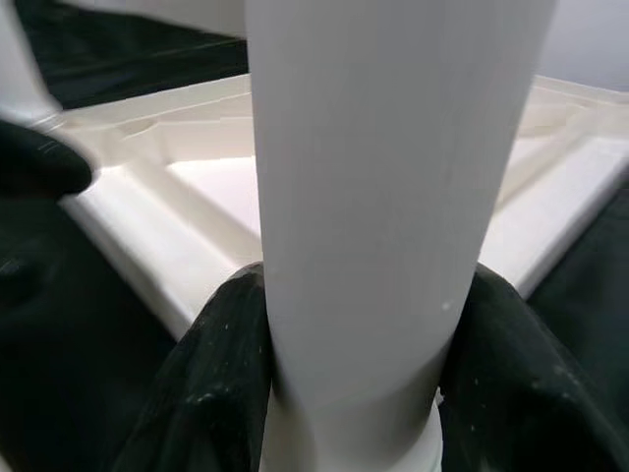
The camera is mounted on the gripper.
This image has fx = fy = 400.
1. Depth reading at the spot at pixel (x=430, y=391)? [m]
0.072 metres
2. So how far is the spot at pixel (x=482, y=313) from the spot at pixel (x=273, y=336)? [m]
0.035 metres
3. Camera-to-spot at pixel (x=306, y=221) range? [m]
0.057 metres
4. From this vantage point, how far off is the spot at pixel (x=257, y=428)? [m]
0.062 metres
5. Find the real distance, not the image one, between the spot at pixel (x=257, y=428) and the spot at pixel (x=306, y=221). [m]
0.033 metres
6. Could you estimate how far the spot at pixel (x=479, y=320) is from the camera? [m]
0.065 metres
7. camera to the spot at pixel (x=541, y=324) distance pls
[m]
0.064 metres
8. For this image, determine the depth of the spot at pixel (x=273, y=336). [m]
0.069 metres
